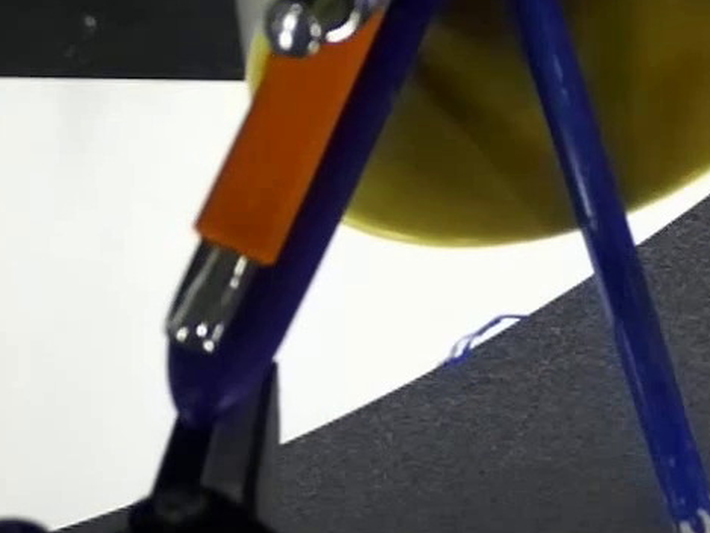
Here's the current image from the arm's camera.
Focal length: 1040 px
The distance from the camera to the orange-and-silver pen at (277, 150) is 13 cm.
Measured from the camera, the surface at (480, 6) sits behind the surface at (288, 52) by 7 cm.
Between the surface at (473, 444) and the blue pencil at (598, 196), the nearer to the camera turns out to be the blue pencil at (598, 196).
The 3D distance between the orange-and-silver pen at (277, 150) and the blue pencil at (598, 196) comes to 5 cm.
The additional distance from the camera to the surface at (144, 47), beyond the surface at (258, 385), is 11 cm.
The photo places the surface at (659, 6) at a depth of 17 cm.
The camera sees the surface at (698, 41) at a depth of 16 cm.
